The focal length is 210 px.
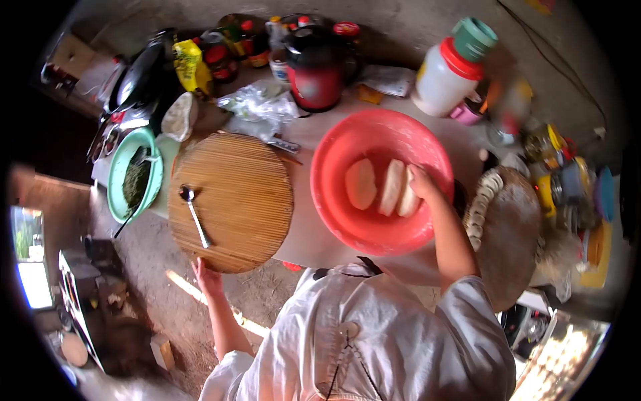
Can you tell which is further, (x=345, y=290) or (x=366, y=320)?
(x=345, y=290)

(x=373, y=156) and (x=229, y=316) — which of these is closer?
(x=229, y=316)

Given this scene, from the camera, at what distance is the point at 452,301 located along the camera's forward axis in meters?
0.219

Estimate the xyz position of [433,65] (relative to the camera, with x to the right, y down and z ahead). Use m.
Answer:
(0.314, -0.377, 0.440)

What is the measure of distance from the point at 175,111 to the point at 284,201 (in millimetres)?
579

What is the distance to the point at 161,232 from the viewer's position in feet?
4.412

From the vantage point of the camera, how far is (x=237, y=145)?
0.504m

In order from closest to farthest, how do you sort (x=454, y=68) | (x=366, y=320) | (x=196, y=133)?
(x=366, y=320), (x=454, y=68), (x=196, y=133)

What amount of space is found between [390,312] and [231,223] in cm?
41.1

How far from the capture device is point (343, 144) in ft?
1.728

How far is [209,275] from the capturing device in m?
0.432

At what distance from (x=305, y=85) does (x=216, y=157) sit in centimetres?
30.2

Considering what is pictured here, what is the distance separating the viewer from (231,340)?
1.102 ft

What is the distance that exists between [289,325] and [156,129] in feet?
2.643

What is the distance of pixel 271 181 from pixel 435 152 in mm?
444

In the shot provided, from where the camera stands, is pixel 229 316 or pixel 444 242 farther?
pixel 229 316

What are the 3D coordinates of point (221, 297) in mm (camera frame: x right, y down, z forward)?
(-252, 250, 410)

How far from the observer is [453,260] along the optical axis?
0.300 m

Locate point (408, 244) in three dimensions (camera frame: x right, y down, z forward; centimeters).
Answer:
(20.0, 11.6, 45.0)

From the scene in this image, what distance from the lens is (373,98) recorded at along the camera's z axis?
2.043ft

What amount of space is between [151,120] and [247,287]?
1203mm

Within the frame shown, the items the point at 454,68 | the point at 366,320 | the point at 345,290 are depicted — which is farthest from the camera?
the point at 454,68

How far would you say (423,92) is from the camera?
53.3 centimetres
